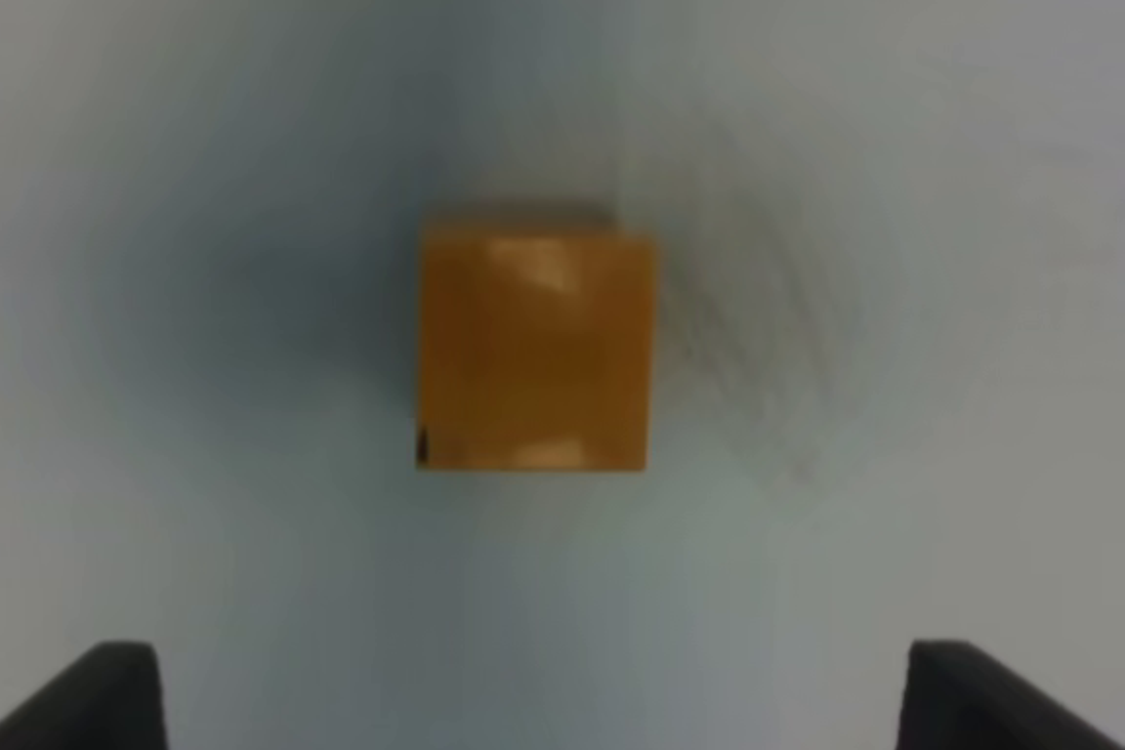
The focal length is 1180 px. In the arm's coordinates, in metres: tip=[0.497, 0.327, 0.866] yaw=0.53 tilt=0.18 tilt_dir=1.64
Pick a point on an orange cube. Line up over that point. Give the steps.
Orange cube: at (536, 303)
Going straight down, the gripper lands at: (487, 444)
Offset right in the picture: about 0.009 m
Offset up in the picture: about 0.025 m
Picture right, in the arm's axes = (cos(yaw), sin(yaw)) = (cos(0.53), sin(0.53)) = (0.863, 0.506)
Picture up, in the arm's axes = (-sin(yaw), cos(yaw)) = (-0.506, 0.863)
Move = offset right * picture right + offset up * picture up = 0.009 * (0.863, 0.506) + 0.025 * (-0.506, 0.863) = (-0.005, 0.026) m
Target = tip + move = (0.497, 0.327) + (-0.005, 0.026) = (0.492, 0.353) m
Length of the move = sqrt((-0.005)^2 + 0.026^2) = 0.026 m
Lined up before the move (within 0.02 m)? 0.026 >= 0.02, so no
